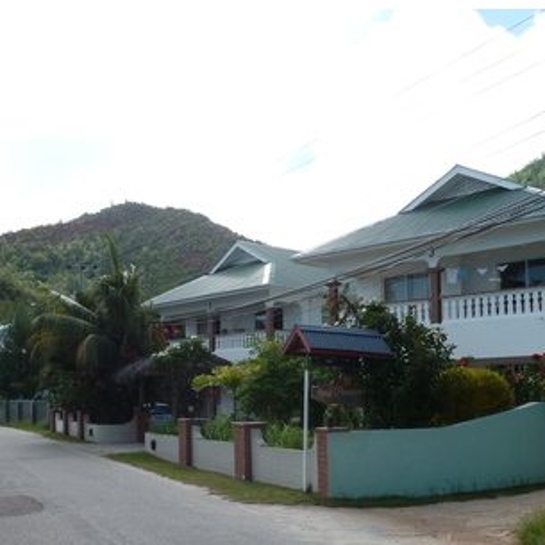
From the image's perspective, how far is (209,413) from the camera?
28.2 metres

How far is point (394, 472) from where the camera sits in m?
12.7

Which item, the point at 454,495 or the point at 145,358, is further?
the point at 145,358

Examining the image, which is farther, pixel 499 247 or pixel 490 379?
pixel 499 247

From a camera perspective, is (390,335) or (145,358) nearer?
(390,335)

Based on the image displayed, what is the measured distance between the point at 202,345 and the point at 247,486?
9.60 m

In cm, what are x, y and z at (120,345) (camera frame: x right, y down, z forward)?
(-512, 246, 2712)

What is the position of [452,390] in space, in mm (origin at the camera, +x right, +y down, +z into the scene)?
(3125, 2054, 14206)

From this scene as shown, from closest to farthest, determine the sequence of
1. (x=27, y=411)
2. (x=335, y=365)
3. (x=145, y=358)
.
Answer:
(x=335, y=365)
(x=145, y=358)
(x=27, y=411)

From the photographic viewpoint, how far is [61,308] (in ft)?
90.6

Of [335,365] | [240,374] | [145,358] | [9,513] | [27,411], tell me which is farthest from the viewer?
[27,411]

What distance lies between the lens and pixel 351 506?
1202 centimetres

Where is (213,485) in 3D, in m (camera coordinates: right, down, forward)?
(-1.07, 3.87, 14.50)

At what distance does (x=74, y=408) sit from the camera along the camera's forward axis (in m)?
28.0

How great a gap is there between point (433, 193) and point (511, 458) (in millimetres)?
10658

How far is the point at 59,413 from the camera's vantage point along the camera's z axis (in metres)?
32.0

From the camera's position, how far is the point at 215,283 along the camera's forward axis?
3147 centimetres

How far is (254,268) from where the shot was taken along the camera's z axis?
3129 cm

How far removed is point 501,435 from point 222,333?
18.3 metres

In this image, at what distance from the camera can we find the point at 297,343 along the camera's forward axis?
42.7 feet

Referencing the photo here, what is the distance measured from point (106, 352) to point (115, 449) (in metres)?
3.98

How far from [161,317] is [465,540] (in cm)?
2441

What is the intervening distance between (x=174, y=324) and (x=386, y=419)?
62.9 ft
